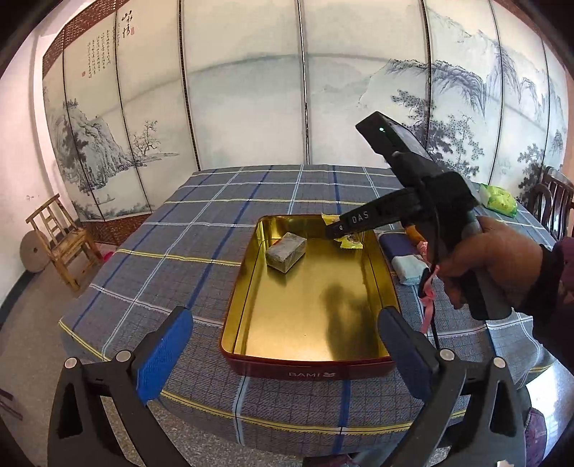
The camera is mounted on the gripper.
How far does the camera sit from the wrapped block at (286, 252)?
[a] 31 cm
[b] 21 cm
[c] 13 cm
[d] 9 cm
[a]
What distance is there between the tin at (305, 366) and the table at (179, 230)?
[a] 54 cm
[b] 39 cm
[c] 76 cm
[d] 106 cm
[b]
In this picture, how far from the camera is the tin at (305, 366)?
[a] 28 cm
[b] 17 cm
[b]
